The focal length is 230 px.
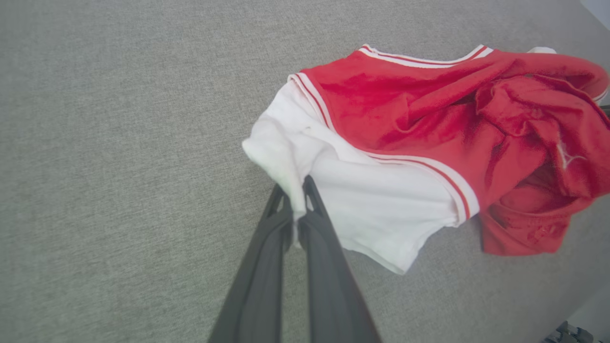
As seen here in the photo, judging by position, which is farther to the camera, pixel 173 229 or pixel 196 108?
pixel 196 108

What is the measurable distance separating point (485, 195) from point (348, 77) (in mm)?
127

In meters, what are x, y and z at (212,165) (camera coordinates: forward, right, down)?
(0.164, -0.064, 0.001)

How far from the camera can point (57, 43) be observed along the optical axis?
190 mm

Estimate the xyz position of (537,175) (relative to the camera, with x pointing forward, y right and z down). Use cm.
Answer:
(16.5, 17.4, 0.9)

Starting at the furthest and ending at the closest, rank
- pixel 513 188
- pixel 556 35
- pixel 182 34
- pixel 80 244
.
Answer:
pixel 556 35 > pixel 182 34 > pixel 513 188 > pixel 80 244

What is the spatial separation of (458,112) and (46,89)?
0.324 metres

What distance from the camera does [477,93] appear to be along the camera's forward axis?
17.6 cm

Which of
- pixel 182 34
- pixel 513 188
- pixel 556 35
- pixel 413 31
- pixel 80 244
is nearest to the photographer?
pixel 80 244

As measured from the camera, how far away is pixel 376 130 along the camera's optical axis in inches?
6.92

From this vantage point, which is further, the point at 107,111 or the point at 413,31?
the point at 413,31

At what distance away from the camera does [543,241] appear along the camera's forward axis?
15.7 cm

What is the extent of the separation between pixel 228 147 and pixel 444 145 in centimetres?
15.6

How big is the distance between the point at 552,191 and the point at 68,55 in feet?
1.296

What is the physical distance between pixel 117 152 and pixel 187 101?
0.060m

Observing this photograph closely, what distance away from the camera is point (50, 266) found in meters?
0.131

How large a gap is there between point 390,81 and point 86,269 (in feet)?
0.803

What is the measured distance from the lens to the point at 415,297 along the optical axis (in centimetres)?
16.1

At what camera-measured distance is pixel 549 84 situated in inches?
6.35

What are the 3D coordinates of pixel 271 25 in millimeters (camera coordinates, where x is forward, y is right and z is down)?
(223, -30, -135)

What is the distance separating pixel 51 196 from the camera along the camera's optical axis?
5.66 inches

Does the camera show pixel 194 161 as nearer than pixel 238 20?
Yes

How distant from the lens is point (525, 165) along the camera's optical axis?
157 mm
